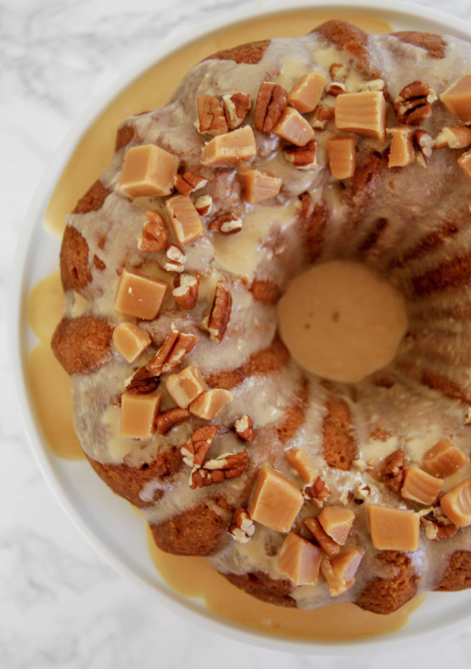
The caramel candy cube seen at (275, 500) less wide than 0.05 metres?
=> Yes
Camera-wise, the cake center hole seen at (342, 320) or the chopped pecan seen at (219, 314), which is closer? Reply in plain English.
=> Comparing the cake center hole seen at (342, 320) with the chopped pecan seen at (219, 314), the nearer to the camera is the chopped pecan.
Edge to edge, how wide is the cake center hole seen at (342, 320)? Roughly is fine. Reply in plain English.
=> A grasp on the cake center hole seen at (342, 320) requires a jaw opening of about 6 centimetres.
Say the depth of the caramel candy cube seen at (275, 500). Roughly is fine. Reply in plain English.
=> The depth of the caramel candy cube seen at (275, 500) is 31 centimetres.
